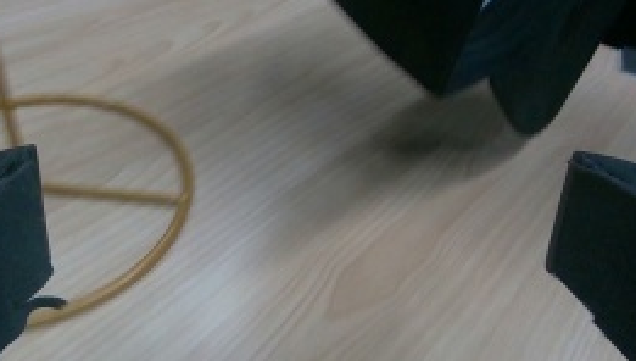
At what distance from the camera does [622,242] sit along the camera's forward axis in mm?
84

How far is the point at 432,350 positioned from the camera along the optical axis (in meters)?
0.219

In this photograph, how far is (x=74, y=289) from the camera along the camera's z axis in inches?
8.22

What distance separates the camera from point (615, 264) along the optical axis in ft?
0.282

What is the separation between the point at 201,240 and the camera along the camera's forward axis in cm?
24.1

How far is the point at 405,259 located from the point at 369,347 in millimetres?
51

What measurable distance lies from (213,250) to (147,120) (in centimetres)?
10.1

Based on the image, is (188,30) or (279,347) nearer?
(279,347)

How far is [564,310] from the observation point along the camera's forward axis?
0.803 feet

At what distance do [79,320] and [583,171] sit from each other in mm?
183

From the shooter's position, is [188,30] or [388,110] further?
[188,30]

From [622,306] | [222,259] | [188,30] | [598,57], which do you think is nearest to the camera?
[622,306]

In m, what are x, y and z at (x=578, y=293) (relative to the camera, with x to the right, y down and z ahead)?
(0.042, 0.018, 0.094)

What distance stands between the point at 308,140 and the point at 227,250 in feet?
0.313

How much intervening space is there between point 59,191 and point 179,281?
8.0 cm

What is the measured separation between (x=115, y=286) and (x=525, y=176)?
0.743ft

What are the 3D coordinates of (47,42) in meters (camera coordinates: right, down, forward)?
(-0.193, -0.098, 0.351)

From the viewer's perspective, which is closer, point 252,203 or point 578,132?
point 252,203

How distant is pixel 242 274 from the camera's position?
0.231 m

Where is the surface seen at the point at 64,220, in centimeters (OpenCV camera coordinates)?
(-11.8, 1.9, 23.4)

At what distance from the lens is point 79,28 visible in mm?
371

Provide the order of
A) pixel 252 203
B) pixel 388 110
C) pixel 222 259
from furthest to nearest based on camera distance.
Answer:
pixel 388 110
pixel 252 203
pixel 222 259

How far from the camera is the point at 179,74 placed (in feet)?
1.122
